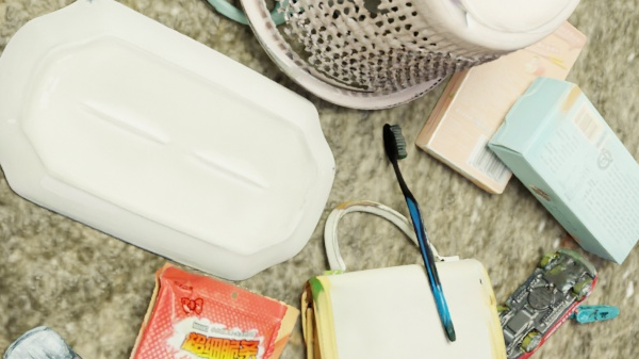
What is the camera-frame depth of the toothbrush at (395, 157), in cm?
80.5
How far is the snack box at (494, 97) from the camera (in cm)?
83.2
